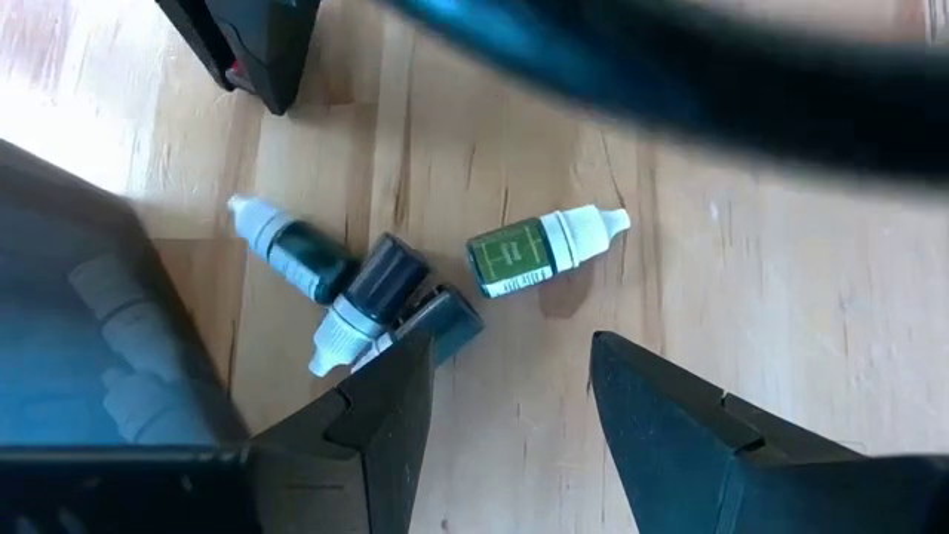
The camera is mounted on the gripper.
jaw alignment to the white cap located at (261, 220): 3.2 in to the left, then 0.7 in up
tool tip to the tiny dark-labelled food coloring bottle located at (519, 254): 1.4 in
gripper approach distance the white cap located at (261, 220): 2.3 in
